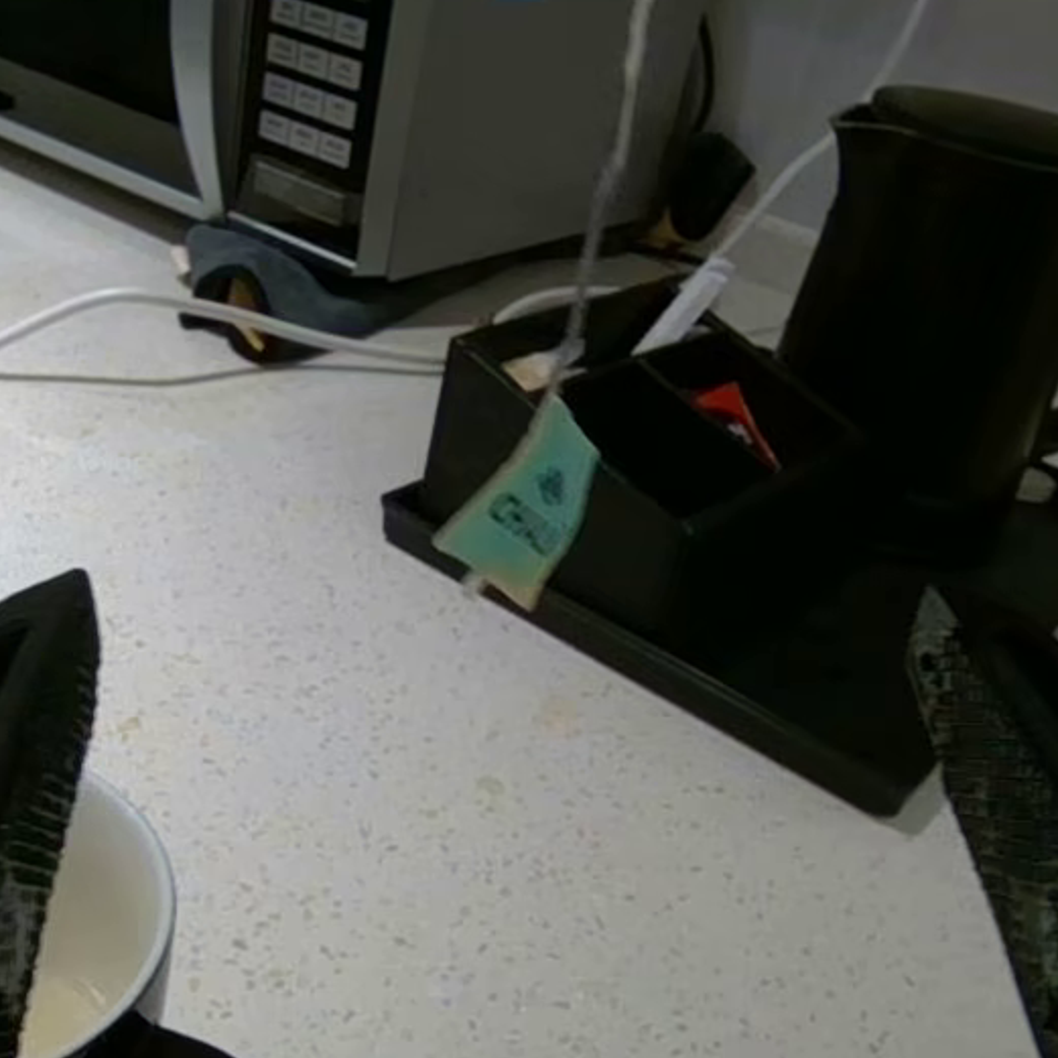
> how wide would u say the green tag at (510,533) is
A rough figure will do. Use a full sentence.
The green tag at (510,533) measures 0.04m across.
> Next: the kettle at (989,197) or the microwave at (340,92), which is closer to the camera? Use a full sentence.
Between the kettle at (989,197) and the microwave at (340,92), the one closer to the camera is the kettle.
